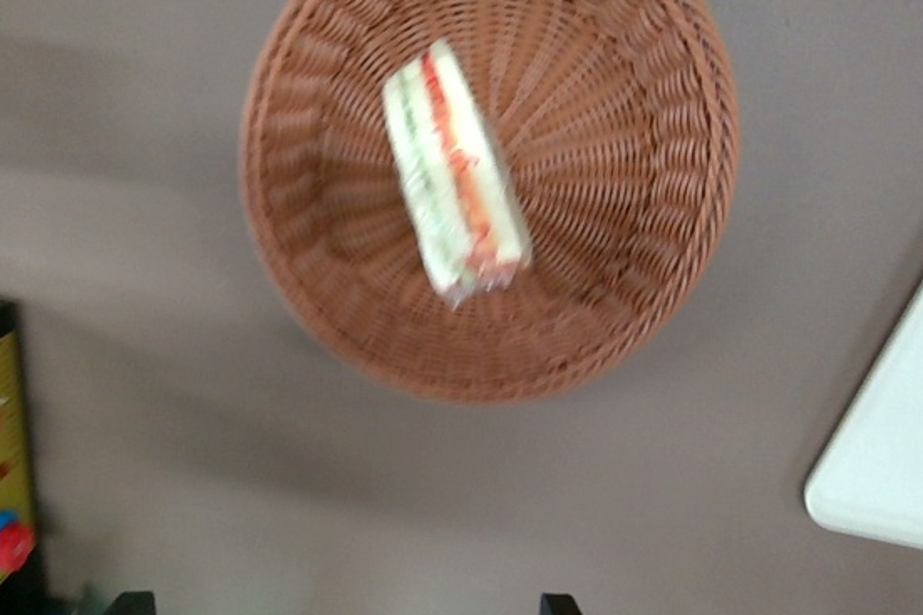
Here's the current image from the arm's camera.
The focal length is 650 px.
(1) Would nudging the sandwich a little to the right in the camera's view make the gap between the sandwich and the gripper larger or smaller?
Solution: Larger
(2) Is a right pan the correct fix for the basket at pixel (649, 304) being off-centre?
Solution: Yes
